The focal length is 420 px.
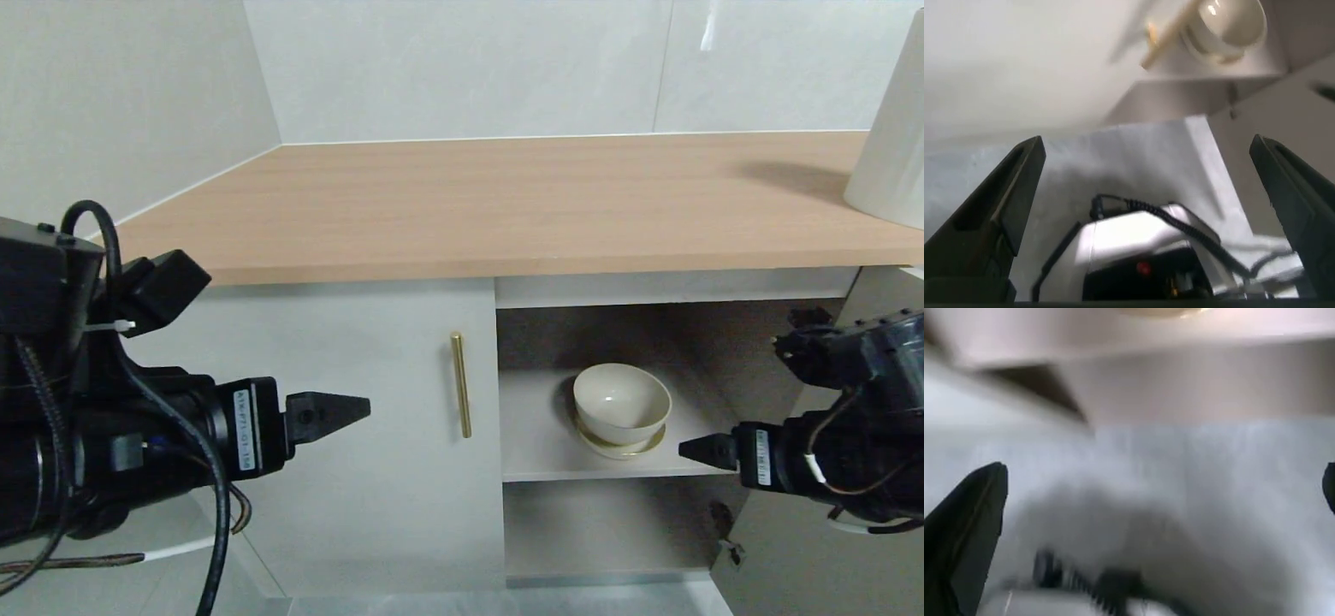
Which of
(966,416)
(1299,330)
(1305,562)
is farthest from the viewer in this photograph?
(1305,562)

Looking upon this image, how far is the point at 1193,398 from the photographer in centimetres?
59.5

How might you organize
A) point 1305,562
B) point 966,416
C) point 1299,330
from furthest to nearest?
1. point 1305,562
2. point 966,416
3. point 1299,330

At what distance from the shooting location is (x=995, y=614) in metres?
0.536

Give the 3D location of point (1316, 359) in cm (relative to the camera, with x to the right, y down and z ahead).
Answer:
(24.2, -13.3, 55.0)

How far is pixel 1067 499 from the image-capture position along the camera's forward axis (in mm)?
779

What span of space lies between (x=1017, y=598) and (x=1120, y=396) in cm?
31.3

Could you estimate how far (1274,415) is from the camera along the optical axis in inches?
22.08

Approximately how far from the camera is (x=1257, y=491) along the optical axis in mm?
681

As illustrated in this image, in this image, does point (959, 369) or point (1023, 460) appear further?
point (1023, 460)

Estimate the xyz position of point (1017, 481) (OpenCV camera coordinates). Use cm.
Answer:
(-21.4, 3.8, 81.1)

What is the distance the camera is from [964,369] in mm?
368

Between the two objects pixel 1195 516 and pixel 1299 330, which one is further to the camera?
pixel 1195 516

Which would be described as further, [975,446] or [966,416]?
[975,446]

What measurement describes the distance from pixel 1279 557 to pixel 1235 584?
3.28 inches

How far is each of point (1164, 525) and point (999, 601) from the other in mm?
302

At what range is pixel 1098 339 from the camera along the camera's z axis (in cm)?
33.0

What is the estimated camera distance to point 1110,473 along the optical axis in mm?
757

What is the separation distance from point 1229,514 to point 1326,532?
150mm

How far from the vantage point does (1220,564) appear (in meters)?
0.690

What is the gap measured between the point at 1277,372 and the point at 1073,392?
29.2 cm

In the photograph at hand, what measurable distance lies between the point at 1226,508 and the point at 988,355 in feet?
1.530

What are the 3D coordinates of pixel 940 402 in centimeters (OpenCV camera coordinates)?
(-17.9, -5.6, 40.5)
